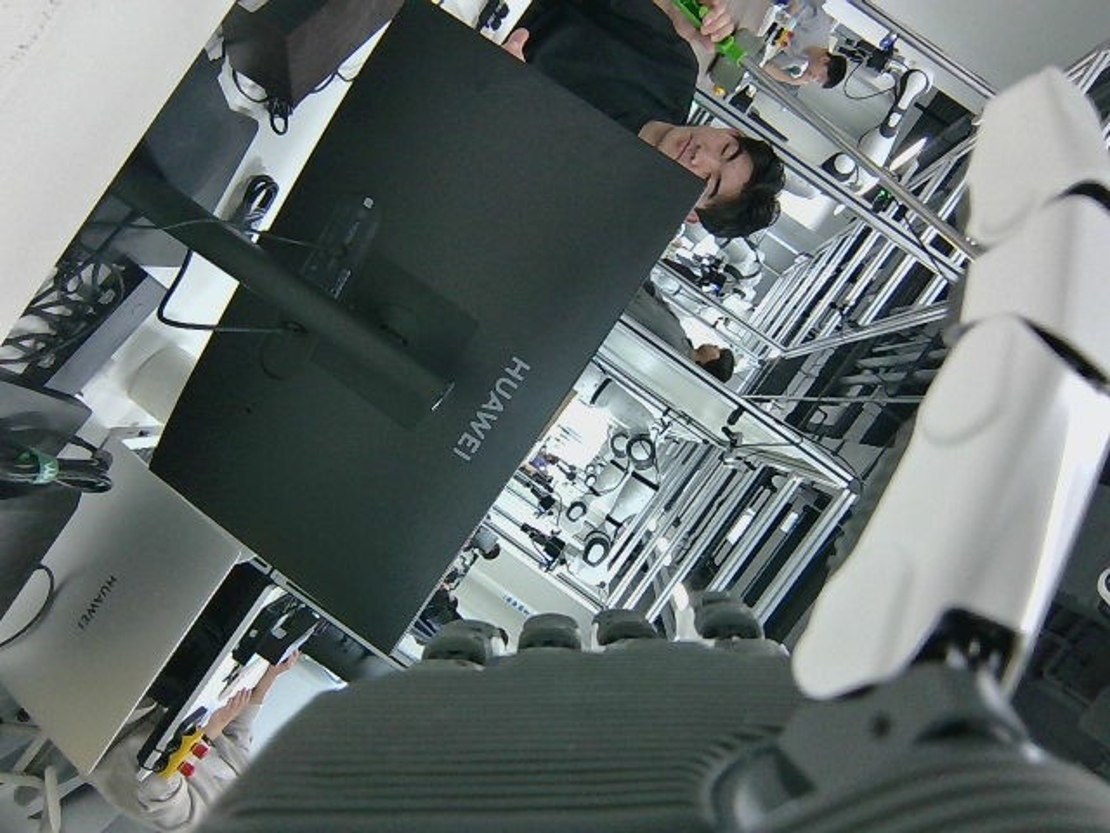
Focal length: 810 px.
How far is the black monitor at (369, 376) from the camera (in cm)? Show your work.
Real size ≈ 52.3 cm
Opposite edges: (255, 551), (559, 88)
Size in the image = √((559 - 255)² + (551 - 88)²) = 554 px
Depth = focal length · real size / size in the image = 810 · 52.3 / 554 = 76.5 cm
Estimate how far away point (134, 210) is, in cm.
65.7
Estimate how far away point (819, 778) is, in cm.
7.4
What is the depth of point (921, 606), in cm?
7.6
